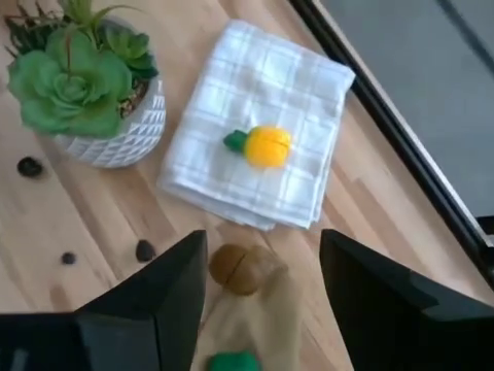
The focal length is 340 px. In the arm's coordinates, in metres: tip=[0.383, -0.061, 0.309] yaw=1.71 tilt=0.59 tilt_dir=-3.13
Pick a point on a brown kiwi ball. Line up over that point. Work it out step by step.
Brown kiwi ball: at (241, 269)
Going straight down, the gripper lands at: (224, 256)
Error right in the picture ≈ 0.018 m
Error up in the picture ≈ -0.015 m
Picture right, in the arm's axes = (cos(yaw), sin(yaw)) = (cos(1.71), sin(1.71)) = (-0.139, 0.990)
Picture up, in the arm's axes = (-sin(yaw), cos(yaw)) = (-0.990, -0.139)
Move = error right · picture right + error up · picture up = 0.018 · (-0.139, 0.990) + (-0.015) · (-0.990, -0.139) = (0.012, 0.020) m
New position = tip + move = (0.383, -0.061) + (0.012, 0.020) = (0.395, -0.041) m
Distance to move = √(0.012² + 0.020²) = 0.023 m
Lined up already (within 0.02 m)? 0.023 ≥ 0.02, so no
